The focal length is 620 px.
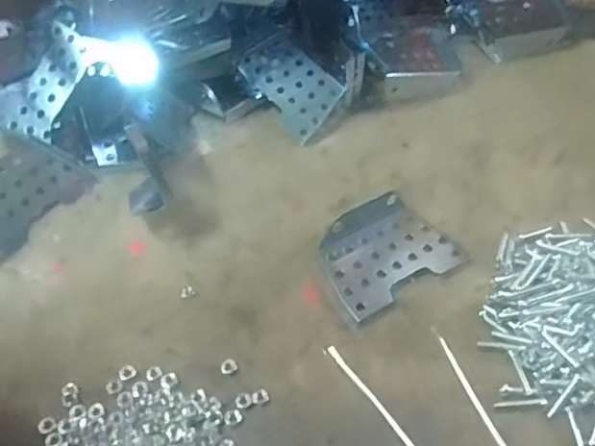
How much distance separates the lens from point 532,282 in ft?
0.988

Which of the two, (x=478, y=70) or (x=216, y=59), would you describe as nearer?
(x=216, y=59)

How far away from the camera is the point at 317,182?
353 mm

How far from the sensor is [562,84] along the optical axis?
41.3 cm

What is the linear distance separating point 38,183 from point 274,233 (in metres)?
0.134

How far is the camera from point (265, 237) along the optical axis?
326mm

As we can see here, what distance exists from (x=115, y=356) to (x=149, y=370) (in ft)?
0.060

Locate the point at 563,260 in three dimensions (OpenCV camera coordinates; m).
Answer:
(0.130, 0.019, 0.304)

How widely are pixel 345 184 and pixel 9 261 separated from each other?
0.183m

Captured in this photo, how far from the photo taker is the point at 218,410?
26.5 centimetres

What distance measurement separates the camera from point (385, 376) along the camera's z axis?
0.280 metres

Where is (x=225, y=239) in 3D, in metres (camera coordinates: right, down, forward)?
(-0.038, 0.009, 0.327)

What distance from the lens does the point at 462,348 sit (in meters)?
0.287

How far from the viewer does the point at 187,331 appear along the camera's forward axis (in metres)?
0.292

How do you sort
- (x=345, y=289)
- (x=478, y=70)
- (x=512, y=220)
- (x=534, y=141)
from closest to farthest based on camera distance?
(x=345, y=289)
(x=512, y=220)
(x=534, y=141)
(x=478, y=70)

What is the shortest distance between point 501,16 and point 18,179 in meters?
0.333

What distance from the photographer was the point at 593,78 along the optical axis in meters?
0.415

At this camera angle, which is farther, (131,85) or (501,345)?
(131,85)

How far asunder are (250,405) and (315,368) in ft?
0.111

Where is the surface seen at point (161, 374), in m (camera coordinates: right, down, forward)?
(-0.061, 0.067, 0.276)

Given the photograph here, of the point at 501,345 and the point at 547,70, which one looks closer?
the point at 501,345

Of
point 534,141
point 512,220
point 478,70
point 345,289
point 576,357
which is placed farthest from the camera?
point 478,70

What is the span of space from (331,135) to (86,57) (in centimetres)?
15.0
